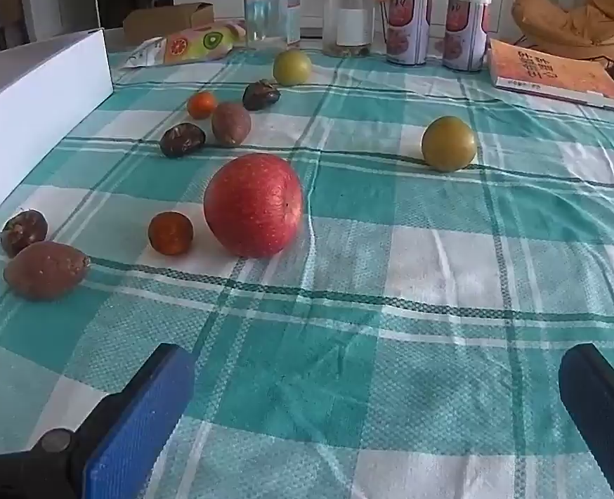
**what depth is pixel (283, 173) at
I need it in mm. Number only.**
265

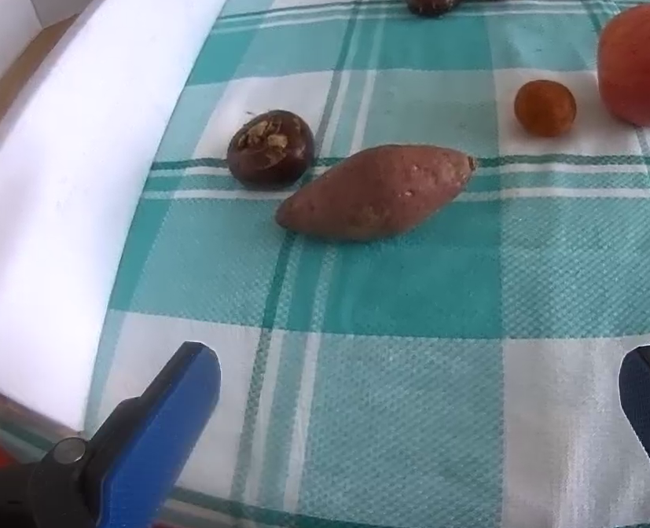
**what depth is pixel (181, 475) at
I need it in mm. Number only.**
181

